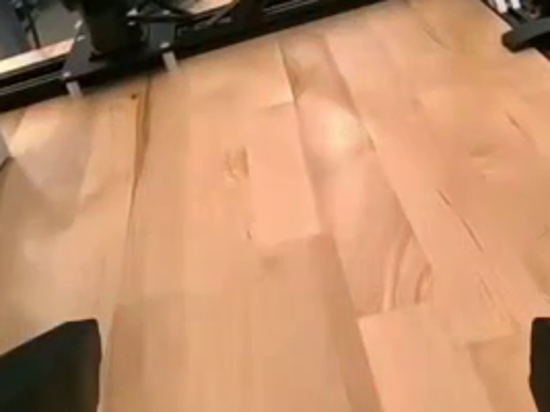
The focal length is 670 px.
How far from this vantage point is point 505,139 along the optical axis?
443 mm

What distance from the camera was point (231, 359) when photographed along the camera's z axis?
0.345 m

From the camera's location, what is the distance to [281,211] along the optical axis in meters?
0.442

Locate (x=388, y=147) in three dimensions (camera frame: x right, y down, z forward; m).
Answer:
(0.079, -0.040, 0.469)

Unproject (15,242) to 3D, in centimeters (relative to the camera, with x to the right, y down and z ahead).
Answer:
(-19.6, 2.7, 49.8)

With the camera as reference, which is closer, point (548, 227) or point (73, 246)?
point (548, 227)

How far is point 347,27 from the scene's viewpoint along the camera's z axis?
2.168 feet

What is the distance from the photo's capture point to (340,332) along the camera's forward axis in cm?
34.0

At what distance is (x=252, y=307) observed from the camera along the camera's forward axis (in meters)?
0.372

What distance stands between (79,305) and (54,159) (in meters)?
0.221

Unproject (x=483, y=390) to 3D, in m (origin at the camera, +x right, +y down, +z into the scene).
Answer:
(0.091, 0.081, 0.292)

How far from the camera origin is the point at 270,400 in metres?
0.315

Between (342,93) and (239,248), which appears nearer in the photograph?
(239,248)

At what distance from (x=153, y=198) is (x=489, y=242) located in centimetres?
24.6

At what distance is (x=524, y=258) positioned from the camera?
1.149 feet

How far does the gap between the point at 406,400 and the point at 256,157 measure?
0.831 ft

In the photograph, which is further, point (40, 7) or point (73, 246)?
point (40, 7)

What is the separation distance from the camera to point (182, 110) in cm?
60.8

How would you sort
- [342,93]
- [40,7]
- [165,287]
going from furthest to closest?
1. [40,7]
2. [342,93]
3. [165,287]

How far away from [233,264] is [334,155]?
122mm

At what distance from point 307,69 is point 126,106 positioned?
179 mm

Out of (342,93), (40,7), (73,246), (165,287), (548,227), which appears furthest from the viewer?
(40,7)

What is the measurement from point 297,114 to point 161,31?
0.807 feet
